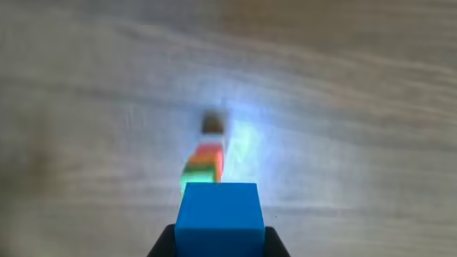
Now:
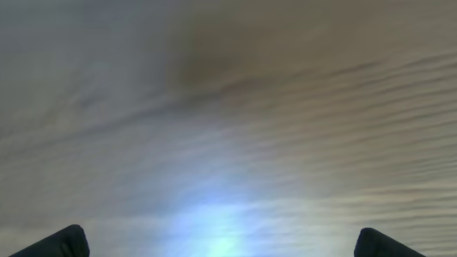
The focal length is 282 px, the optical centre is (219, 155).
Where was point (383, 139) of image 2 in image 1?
out of view
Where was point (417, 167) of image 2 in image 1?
out of view
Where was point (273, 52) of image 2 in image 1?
out of view
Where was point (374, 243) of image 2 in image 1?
on the gripper
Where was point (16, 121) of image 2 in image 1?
out of view
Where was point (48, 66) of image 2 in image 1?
out of view
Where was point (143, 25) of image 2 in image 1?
out of view
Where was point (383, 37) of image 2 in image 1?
out of view
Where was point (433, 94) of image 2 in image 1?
out of view
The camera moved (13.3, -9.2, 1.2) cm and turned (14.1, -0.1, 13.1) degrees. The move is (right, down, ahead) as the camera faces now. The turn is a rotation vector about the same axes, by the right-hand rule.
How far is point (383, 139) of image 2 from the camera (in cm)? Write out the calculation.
Same point in image 1: out of view, so can't triangulate
Depth by eye ~ 26.8 cm
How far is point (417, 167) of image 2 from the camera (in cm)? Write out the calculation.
Same point in image 1: out of view, so can't triangulate
Depth by eye ~ 26.8 cm
